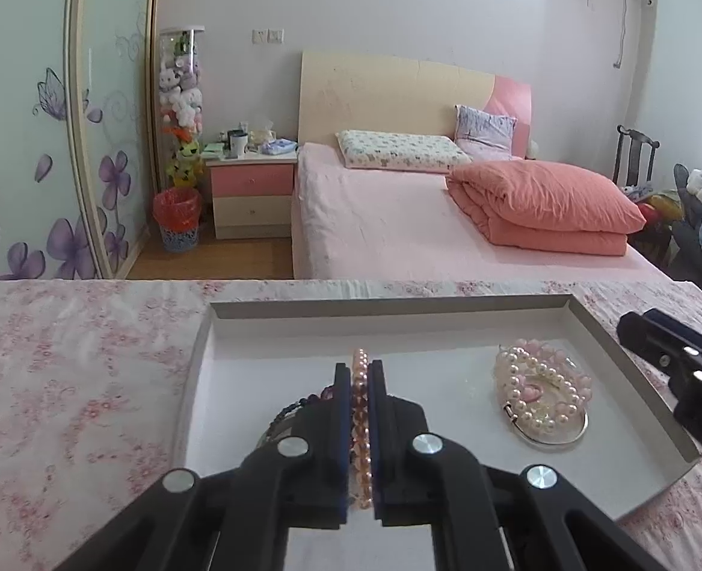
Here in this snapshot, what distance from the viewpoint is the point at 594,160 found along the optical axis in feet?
7.878

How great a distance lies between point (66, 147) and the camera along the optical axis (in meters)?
0.995

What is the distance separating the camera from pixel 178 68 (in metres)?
1.514

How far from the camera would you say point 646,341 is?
128 millimetres

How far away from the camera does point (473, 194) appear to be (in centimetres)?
133.4

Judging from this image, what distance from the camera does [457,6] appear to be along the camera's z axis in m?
1.689

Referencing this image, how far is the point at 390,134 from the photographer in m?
1.933

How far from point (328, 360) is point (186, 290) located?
16.1 cm

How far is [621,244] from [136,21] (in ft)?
8.099

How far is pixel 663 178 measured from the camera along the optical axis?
192.9 cm

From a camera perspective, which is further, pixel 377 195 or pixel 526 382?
pixel 377 195

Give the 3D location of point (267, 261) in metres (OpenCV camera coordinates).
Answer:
(-0.412, -0.117, 1.791)

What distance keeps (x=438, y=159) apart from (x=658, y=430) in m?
1.687

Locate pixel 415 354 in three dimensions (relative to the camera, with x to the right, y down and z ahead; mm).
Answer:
(50, 53, 278)

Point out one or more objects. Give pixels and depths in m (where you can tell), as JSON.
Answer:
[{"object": "grey tray", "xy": [389, 308], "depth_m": 0.286}, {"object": "pink bead bracelet", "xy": [361, 421]}]

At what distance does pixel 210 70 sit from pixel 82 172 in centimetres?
101.3

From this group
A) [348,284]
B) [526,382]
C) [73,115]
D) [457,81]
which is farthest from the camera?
[457,81]

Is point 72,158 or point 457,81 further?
point 457,81
